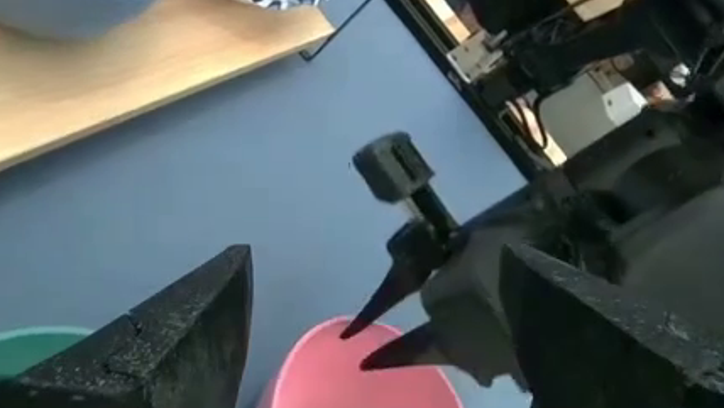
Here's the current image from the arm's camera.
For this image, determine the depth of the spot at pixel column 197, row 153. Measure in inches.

16.0 inches

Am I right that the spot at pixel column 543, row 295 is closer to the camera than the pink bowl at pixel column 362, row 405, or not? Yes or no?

yes

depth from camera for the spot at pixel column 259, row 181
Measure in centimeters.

43.7 centimeters

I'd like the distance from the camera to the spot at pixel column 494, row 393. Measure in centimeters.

51.8 centimeters

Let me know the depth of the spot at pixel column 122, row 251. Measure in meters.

0.332 meters

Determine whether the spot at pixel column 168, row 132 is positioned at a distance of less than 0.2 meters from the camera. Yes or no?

no

